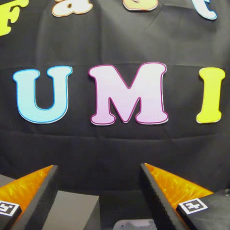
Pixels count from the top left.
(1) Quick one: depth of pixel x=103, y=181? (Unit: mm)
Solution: Roughly 787 millimetres from the viewpoint.
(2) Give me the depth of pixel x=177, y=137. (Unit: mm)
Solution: I'd say 753 millimetres.
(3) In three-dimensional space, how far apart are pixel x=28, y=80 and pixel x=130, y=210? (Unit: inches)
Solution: Approximately 39.3 inches.
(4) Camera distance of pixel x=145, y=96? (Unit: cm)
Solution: The depth is 73.6 centimetres.
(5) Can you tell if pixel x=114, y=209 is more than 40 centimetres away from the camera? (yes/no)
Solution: yes
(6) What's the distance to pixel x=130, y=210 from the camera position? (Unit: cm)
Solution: Looks like 81.2 centimetres.
